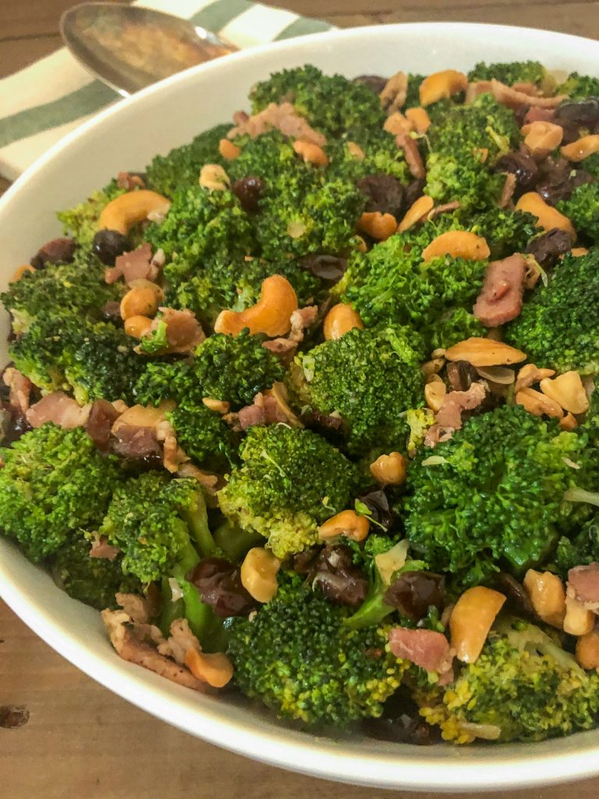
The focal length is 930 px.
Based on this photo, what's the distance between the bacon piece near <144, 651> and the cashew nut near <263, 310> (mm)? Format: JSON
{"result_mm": 100}

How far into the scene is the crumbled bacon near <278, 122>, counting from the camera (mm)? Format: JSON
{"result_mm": 337}

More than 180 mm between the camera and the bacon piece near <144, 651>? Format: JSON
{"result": true}

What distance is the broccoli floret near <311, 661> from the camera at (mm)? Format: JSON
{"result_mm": 232}

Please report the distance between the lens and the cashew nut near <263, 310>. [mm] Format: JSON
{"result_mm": 271}

